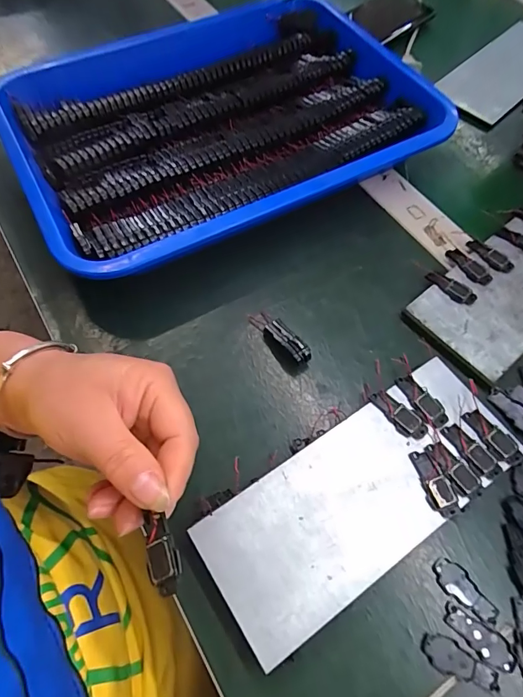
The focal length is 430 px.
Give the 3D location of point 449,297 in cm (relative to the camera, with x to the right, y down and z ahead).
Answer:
(14.5, -3.9, 33.4)

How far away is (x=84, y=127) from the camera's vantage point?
400mm

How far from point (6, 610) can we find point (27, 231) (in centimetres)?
75.9

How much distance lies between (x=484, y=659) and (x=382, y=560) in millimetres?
71

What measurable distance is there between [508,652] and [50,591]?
253mm

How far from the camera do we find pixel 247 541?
0.246m

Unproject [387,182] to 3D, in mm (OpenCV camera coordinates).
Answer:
(116, -153, 398)

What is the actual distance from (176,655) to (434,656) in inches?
7.19

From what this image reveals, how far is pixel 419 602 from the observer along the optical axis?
0.248 meters

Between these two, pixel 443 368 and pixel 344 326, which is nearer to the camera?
pixel 443 368

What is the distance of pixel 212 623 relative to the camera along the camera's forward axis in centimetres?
24.0

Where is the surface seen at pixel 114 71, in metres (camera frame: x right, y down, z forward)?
(-0.157, -0.295, 0.452)

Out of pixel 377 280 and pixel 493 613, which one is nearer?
pixel 493 613

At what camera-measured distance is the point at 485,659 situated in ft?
0.774

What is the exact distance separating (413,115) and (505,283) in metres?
0.175

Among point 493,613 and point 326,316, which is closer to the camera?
point 493,613

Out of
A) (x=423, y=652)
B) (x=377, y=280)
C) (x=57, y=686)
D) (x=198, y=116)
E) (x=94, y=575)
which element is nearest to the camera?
(x=57, y=686)

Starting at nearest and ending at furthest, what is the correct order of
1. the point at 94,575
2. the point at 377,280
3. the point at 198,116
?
the point at 94,575
the point at 377,280
the point at 198,116

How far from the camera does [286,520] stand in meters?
0.252

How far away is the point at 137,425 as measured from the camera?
8.92 inches

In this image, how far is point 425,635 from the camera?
242 mm

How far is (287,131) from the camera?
1.250 ft

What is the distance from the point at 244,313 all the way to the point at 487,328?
0.181 meters
